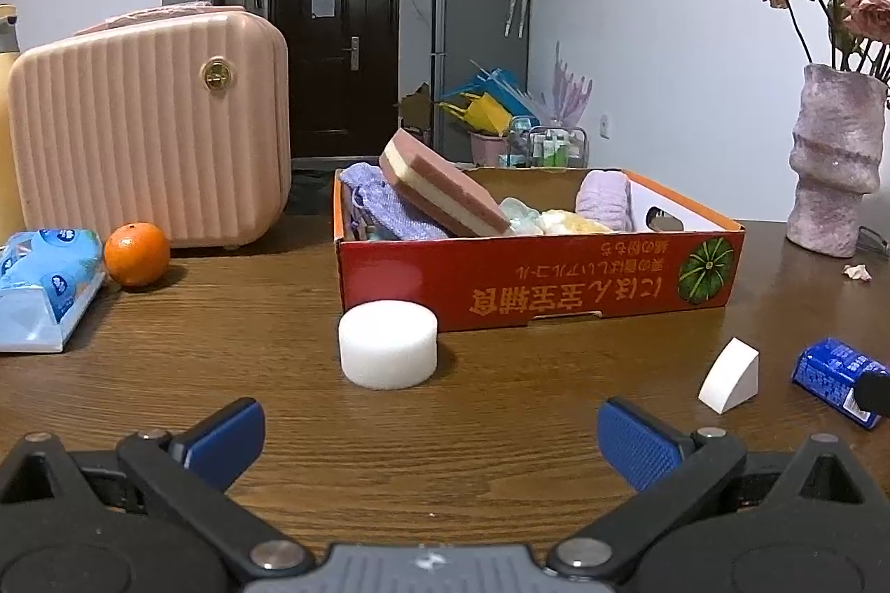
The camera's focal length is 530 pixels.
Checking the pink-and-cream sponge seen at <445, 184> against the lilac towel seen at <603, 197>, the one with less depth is the pink-and-cream sponge.
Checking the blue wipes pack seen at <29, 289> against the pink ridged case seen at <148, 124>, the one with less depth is the blue wipes pack.
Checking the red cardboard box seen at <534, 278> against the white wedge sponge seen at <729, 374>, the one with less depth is the white wedge sponge.
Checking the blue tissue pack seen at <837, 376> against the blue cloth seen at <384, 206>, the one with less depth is the blue tissue pack.
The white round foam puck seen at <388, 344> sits 30.0 centimeters from the camera.
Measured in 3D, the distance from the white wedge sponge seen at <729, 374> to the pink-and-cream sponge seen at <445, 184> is 23.4 centimeters.
